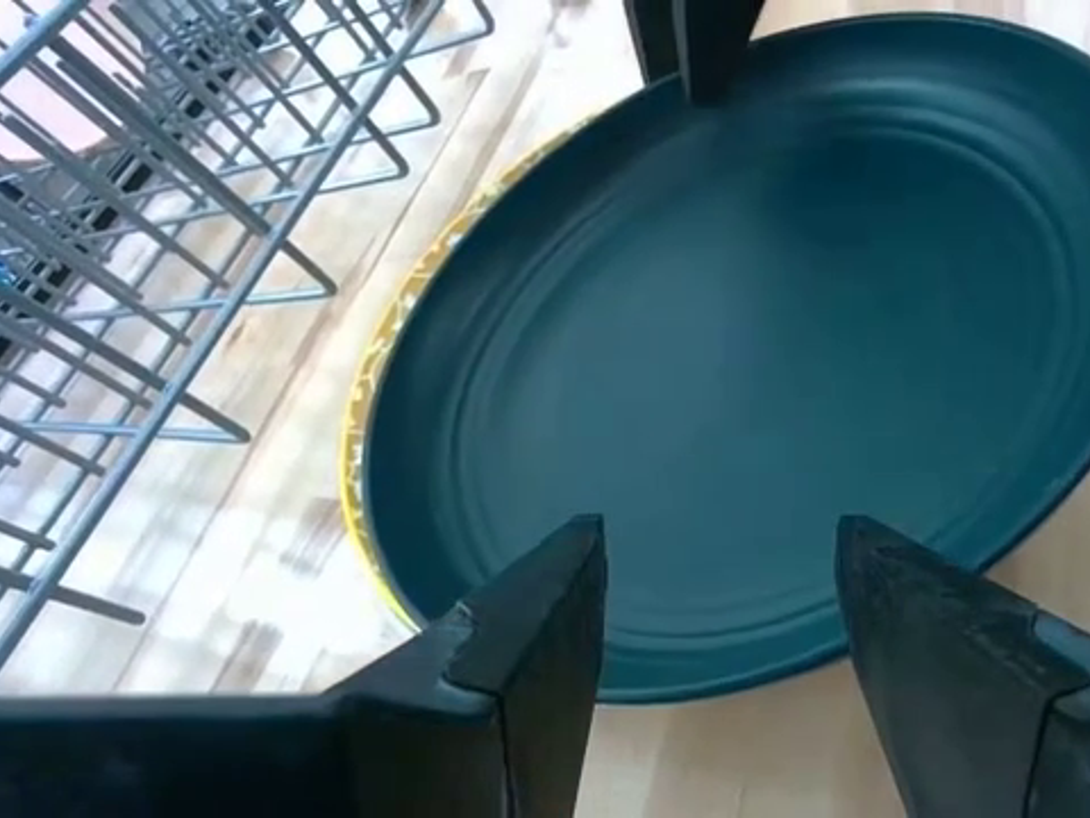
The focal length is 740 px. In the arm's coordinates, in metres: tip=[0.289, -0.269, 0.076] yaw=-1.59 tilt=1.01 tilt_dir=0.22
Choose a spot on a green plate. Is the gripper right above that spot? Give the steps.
Green plate: pixel (793, 316)
Where the gripper would land: (824, 692)
Offset right in the image: about 0.008 m (measured parallel to the ground, though from here the point appears left of the landing spot)
Offset up in the image: about 0.092 m
Image right, in the arm's axes = (cos(yaw), sin(yaw)) = (cos(-1.59), sin(-1.59)) = (-0.019, -1.000)
Image up, in the arm's axes = (-sin(yaw), cos(yaw)) = (1.000, -0.019)
Move = offset right * image right + offset up * image up = 0.008 * (-0.019, -1.000) + 0.092 * (1.000, -0.019) = (0.092, -0.010) m
Target = tip + move = (0.289, -0.269) + (0.092, -0.010) = (0.381, -0.279) m
Distance to move = sqrt(0.092^2 + (-0.010)^2) = 0.093 m
Lined up (within 0.02 m)? 0.093 >= 0.02, so no
